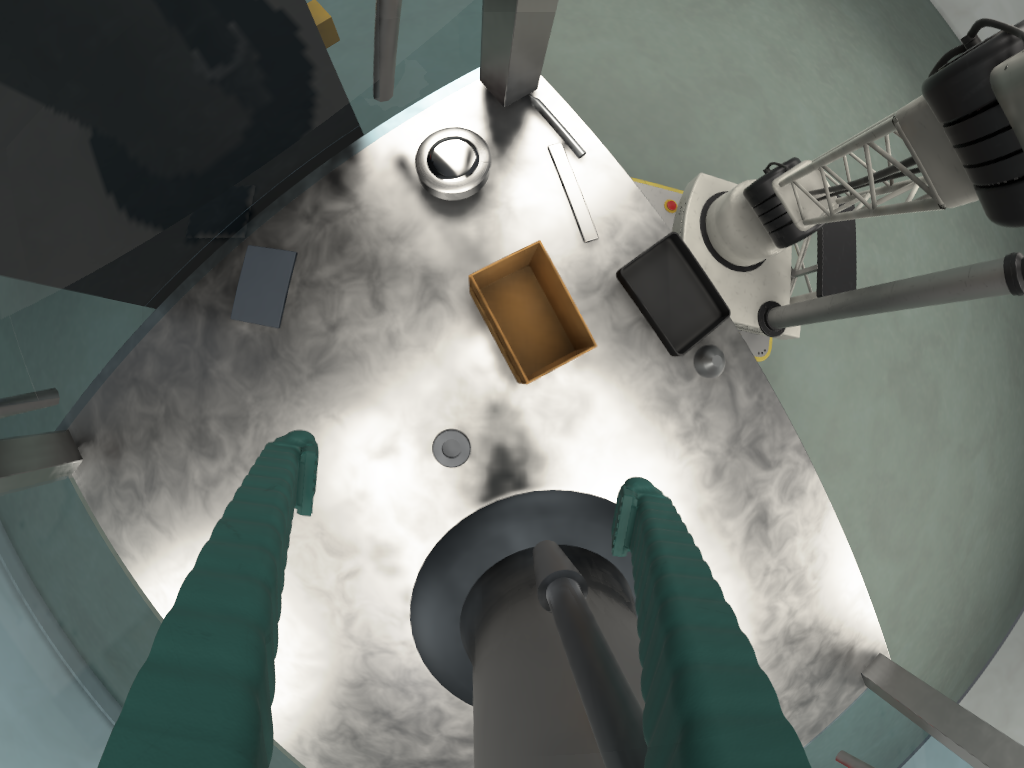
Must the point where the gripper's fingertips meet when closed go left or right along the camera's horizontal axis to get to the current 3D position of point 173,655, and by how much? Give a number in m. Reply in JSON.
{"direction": "left", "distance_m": 0.030}

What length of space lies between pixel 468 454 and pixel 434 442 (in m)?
0.051

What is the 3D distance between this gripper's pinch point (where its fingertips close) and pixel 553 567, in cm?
8.7

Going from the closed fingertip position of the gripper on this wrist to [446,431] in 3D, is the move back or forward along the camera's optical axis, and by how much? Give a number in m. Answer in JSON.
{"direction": "forward", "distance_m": 0.373}

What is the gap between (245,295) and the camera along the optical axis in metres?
0.644

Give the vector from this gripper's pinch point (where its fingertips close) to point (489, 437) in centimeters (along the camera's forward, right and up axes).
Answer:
(39.1, -0.4, -0.9)

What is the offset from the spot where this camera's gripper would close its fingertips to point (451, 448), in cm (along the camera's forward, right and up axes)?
(38.7, -5.9, -2.5)

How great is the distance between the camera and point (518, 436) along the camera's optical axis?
68.7 cm

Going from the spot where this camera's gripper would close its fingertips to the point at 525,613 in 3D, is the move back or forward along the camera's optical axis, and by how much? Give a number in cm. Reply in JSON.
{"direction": "forward", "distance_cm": 22.5}

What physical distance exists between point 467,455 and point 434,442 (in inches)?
1.99

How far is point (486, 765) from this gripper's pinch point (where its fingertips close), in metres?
0.263

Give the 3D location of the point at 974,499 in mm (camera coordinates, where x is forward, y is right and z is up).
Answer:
(1867, 2854, -713)

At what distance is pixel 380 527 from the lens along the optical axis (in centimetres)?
67.4

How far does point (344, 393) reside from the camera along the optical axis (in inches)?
26.26

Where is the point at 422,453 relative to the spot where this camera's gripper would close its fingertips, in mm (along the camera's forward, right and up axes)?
(383, -102, -32)

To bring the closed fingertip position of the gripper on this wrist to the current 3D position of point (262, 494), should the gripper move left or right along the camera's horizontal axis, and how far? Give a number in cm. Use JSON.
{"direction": "left", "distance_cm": 6.5}

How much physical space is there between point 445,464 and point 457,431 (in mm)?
51

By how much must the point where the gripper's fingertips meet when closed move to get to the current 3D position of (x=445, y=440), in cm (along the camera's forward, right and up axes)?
(37.3, -6.6, -1.1)

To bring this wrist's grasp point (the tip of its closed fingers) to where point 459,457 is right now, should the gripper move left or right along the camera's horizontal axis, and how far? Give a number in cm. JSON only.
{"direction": "left", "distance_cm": 4.6}

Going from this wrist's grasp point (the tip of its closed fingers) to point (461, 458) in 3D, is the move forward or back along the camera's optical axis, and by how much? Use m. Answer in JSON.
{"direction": "forward", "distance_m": 0.375}
